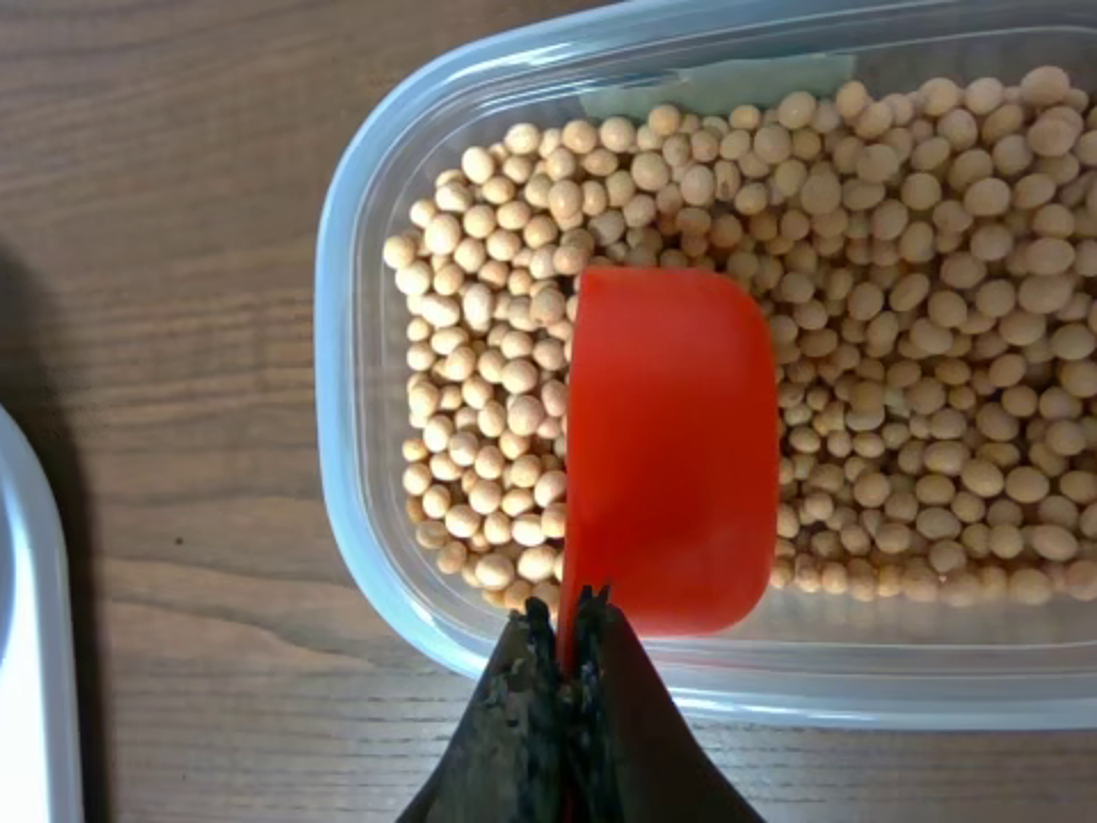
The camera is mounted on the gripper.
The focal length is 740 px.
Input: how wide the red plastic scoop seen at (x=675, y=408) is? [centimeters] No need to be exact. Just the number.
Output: 3
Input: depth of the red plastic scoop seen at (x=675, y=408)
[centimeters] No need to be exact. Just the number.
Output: 11
